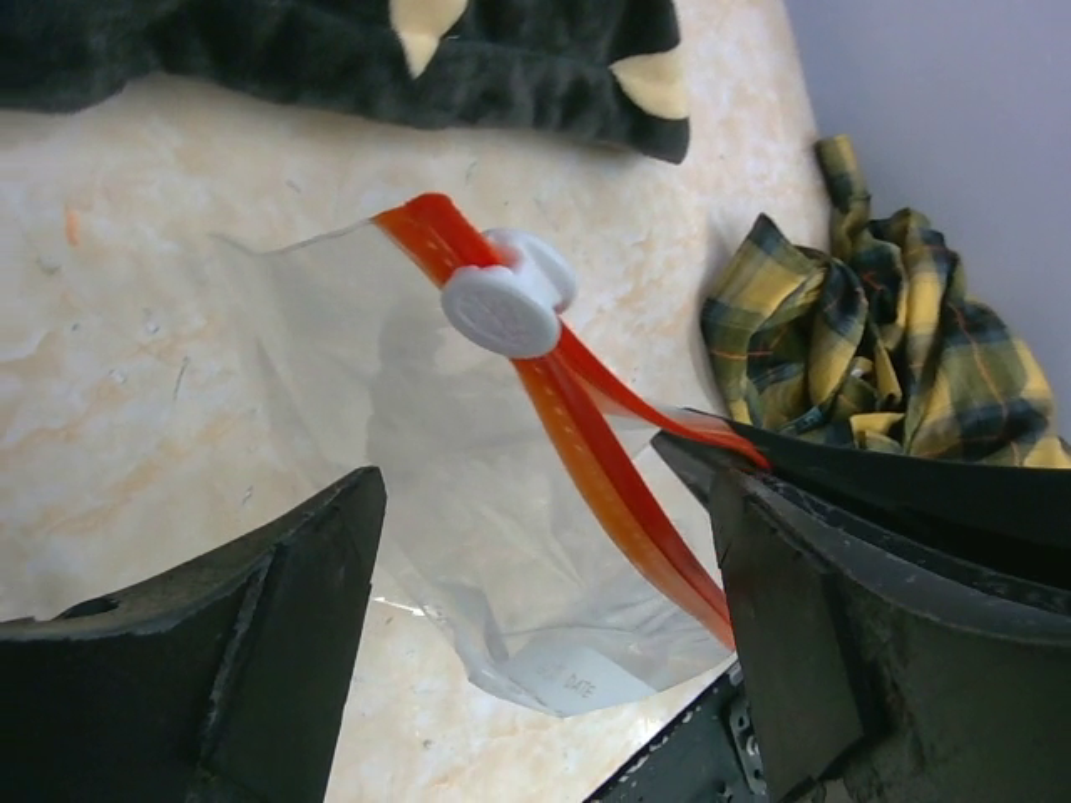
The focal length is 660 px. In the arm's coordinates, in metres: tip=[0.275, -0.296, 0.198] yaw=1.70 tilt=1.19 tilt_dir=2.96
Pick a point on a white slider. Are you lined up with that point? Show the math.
White slider: pixel (504, 308)
Going straight down, the gripper lands at: (306, 516)
Error right in the image ~ -0.024 m (measured in the arm's xy plane; from this camera angle, the point appears right of the landing spot)
Error up in the image ~ 0.032 m
Image right, in the arm's axes = (cos(yaw), sin(yaw)) = (cos(1.70), sin(1.70)) = (-0.129, 0.992)
Image up, in the arm's axes = (-sin(yaw), cos(yaw)) = (-0.992, -0.129)
Move = error right * image right + error up * image up = -0.024 * (-0.129, 0.992) + 0.032 * (-0.992, -0.129) = (-0.029, -0.028) m
Goal = tip + move = (0.275, -0.296) + (-0.029, -0.028) = (0.246, -0.324) m
Distance to move = sqrt((-0.029)**2 + (-0.028)**2) = 0.040 m
Lined up (within 0.02 m)? 0.040 >= 0.02, so no
